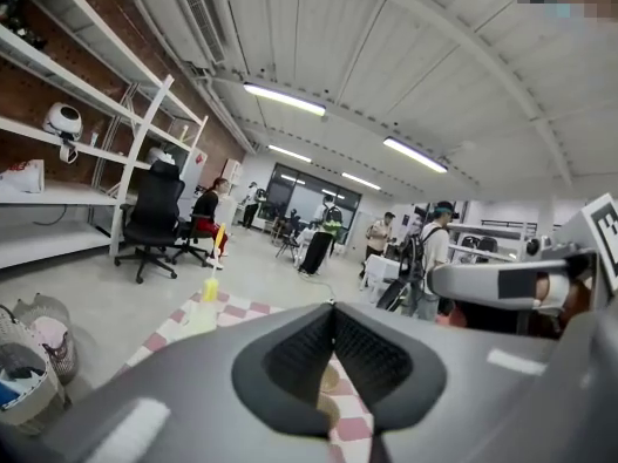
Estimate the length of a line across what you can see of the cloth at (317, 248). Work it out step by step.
Real size ≈ 81.4 cm
Edges: (308, 272), (325, 232)
Apparent size = √((325 − 308)² + (272 − 232)²) = 43 px
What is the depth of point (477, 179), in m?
2.945
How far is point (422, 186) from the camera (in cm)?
455.4
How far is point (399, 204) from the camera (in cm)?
540.4
